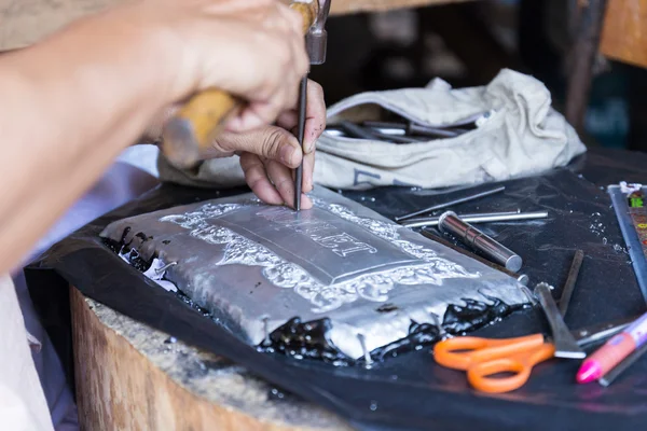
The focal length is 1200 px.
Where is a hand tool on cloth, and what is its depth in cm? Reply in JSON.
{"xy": [511, 356], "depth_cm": 81.4}
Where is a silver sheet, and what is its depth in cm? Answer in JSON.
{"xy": [308, 266], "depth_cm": 88.5}
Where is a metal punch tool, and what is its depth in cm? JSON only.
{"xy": [451, 203], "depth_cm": 108.4}
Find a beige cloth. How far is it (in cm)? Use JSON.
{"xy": [434, 163], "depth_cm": 114.7}
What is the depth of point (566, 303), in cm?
88.1
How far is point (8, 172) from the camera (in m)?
0.702
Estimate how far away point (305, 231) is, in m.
0.943
